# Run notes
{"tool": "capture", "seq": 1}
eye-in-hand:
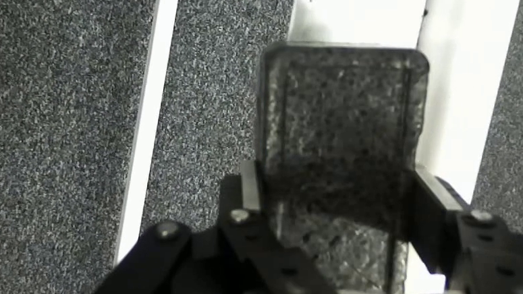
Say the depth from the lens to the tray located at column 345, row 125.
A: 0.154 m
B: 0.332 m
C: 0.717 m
A
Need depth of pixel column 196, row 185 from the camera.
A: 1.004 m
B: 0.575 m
A
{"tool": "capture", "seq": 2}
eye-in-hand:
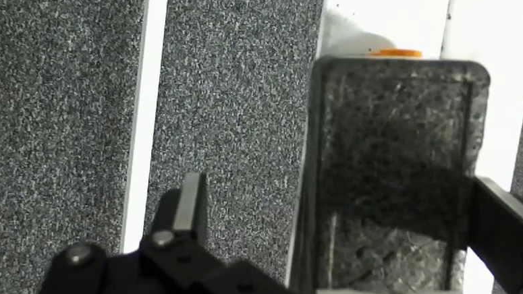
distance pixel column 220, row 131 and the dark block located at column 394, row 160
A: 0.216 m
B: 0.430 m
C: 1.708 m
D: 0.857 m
D
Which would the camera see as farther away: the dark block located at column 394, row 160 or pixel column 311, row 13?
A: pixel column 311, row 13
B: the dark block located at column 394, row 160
A
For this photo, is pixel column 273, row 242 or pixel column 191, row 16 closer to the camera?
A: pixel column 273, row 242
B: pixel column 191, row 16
B
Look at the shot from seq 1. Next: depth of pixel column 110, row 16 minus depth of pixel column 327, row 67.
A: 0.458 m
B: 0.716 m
B
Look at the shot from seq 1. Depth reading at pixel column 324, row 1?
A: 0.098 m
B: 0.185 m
B
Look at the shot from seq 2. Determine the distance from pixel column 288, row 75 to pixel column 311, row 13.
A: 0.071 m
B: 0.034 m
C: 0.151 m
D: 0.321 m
C
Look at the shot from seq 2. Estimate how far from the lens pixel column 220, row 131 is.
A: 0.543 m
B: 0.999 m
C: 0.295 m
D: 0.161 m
B
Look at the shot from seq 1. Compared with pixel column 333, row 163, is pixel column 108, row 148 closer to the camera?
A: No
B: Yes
A
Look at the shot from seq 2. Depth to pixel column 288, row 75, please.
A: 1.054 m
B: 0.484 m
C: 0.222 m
A
